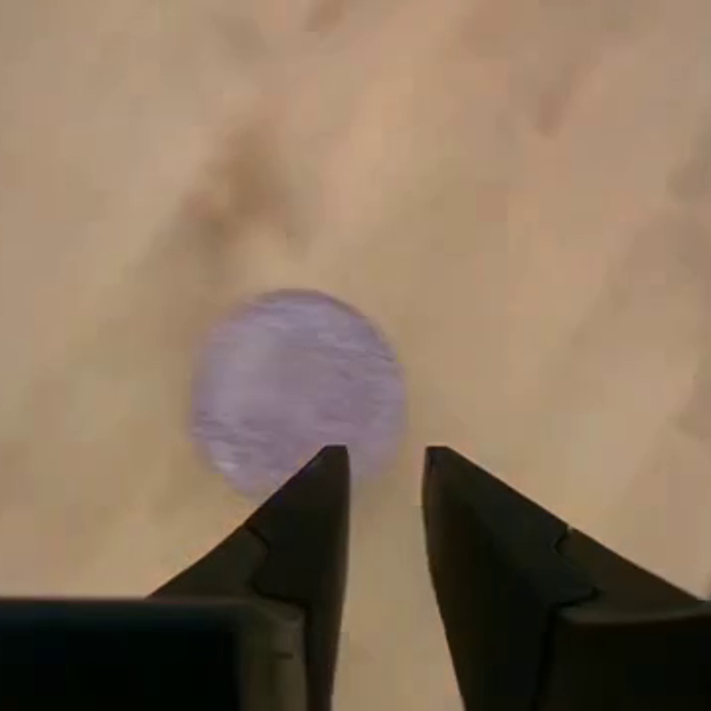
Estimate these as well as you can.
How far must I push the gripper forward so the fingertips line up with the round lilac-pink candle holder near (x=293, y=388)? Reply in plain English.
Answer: Only counting the approach direction, the round lilac-pink candle holder near (x=293, y=388) is forward of the fingertip plane by 7.7 centimeters.
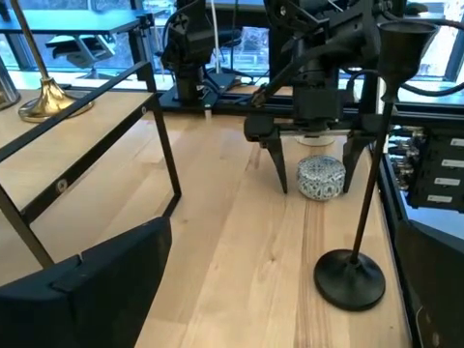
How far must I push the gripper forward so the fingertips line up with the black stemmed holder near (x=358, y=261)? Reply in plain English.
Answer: Only counting the approach direction, the black stemmed holder near (x=358, y=261) is forward of the fingertip plane by 15.9 centimeters.
